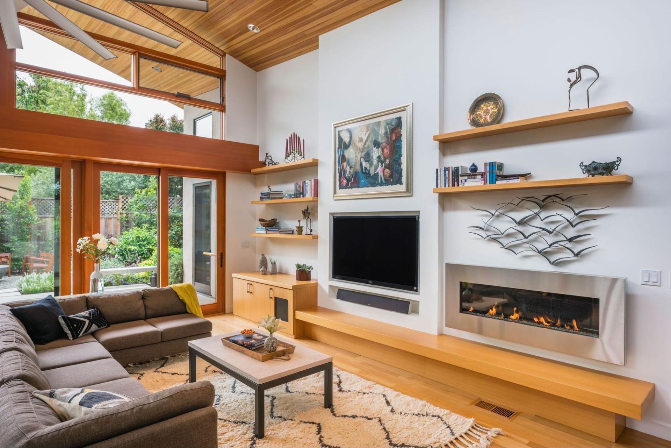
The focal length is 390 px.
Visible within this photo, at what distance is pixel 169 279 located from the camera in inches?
221

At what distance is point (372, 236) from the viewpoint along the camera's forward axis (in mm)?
4336

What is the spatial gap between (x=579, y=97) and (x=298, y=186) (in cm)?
334

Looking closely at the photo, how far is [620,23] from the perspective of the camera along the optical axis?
277 cm

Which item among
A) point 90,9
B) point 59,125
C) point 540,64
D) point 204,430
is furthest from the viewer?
point 59,125

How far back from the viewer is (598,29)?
9.42 feet

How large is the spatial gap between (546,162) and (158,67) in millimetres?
5051

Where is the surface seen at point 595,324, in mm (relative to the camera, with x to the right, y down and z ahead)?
(1847, 713, 2758)

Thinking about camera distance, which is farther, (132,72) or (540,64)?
(132,72)

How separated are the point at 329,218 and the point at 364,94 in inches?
60.2

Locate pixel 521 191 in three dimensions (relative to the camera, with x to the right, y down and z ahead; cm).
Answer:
(154, -27, 323)

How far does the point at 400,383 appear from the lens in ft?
11.5

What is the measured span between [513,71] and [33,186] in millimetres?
5262

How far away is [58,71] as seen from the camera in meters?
4.55

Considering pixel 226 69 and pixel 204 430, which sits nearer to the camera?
pixel 204 430

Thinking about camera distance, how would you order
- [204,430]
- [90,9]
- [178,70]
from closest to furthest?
[204,430]
[90,9]
[178,70]

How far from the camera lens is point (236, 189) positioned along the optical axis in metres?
6.16

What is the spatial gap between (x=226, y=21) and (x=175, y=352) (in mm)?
4189

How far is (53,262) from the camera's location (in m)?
4.65

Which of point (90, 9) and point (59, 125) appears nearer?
point (90, 9)

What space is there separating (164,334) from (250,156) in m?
3.18

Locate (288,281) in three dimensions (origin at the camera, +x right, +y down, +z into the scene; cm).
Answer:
(-62, 75, 508)

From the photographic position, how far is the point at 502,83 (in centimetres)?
339
